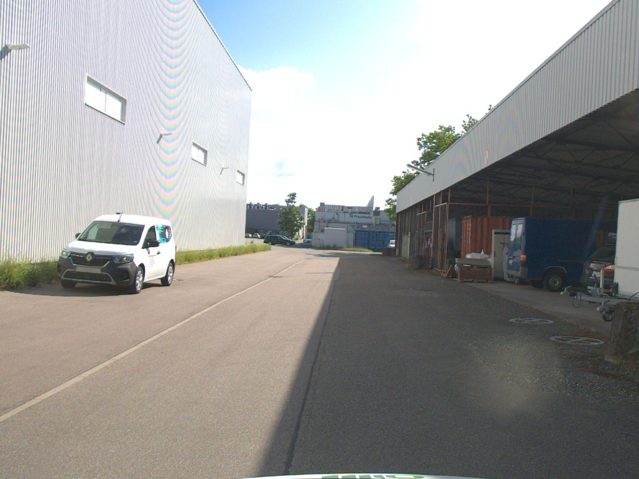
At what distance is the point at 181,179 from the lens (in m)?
37.7

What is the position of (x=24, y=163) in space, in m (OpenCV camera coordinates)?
(-8.79, -2.16, 19.52)

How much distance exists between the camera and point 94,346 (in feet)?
29.5

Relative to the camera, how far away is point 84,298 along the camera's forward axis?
45.8 feet

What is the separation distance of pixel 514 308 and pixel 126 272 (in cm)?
896

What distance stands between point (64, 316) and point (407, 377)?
22.5 feet

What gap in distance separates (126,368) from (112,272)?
24.3ft

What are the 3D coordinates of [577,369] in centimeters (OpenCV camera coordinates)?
(309, 148, 765)

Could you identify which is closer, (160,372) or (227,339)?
(160,372)

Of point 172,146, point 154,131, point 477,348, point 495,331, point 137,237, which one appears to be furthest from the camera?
point 172,146

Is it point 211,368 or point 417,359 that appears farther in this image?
point 417,359

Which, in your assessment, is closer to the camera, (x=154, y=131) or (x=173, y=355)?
(x=173, y=355)

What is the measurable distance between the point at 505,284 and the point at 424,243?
17.7m

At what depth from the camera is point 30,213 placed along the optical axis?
786 inches

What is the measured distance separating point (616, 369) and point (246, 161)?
54.4 metres

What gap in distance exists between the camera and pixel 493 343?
31.7 ft

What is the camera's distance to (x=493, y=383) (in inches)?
273

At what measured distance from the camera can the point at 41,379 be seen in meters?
7.00

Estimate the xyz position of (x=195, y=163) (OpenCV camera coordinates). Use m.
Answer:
(-7.78, -4.56, 40.67)

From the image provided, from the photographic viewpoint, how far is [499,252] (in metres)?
25.3

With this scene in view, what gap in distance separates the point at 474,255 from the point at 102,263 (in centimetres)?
1661

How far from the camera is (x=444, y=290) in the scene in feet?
64.7

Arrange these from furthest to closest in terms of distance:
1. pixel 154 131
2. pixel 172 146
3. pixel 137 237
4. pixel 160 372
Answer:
pixel 172 146 > pixel 154 131 > pixel 137 237 > pixel 160 372
